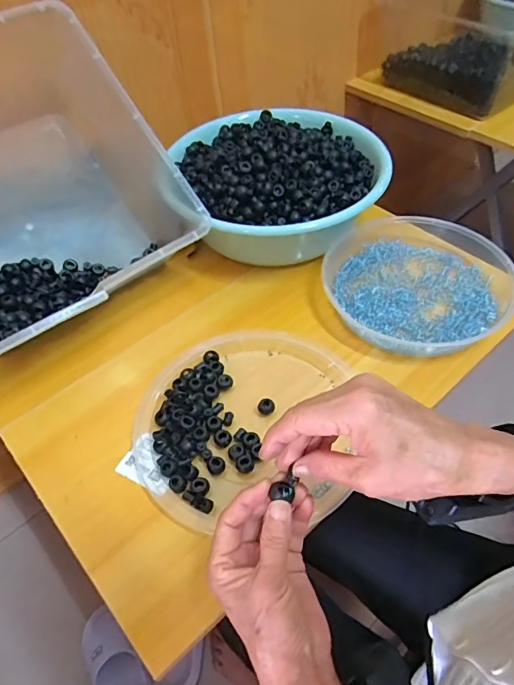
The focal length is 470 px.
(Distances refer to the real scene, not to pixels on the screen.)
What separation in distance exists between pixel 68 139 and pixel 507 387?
0.997 metres

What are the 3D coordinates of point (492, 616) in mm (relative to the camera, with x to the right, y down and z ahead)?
(178, 208, 336)

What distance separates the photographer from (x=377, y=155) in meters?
0.649

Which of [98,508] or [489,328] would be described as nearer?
[98,508]

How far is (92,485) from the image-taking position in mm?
454

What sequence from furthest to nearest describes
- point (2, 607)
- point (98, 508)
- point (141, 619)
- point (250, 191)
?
point (2, 607) > point (250, 191) > point (98, 508) > point (141, 619)

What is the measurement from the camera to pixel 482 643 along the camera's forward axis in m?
0.311

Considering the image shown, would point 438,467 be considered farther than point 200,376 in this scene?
No

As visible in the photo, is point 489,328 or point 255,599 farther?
point 489,328

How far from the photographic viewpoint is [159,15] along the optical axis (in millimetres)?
677

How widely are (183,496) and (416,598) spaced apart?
0.893ft

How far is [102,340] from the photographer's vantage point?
0.602m

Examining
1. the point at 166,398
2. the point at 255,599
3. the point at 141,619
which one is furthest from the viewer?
the point at 166,398

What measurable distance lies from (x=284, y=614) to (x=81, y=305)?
348 millimetres

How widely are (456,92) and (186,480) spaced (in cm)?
86.6

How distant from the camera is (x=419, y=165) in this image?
1.488m

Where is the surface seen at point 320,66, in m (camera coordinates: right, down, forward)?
(0.121, -0.520, 0.915)

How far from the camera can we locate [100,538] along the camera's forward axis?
41.6cm

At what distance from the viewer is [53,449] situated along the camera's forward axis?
47.8cm

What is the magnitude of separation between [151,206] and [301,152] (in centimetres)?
20.8

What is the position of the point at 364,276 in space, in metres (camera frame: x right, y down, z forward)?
(0.140, -0.085, 0.608)

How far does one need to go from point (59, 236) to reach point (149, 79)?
0.276 m

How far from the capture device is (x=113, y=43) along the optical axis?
65.4 centimetres
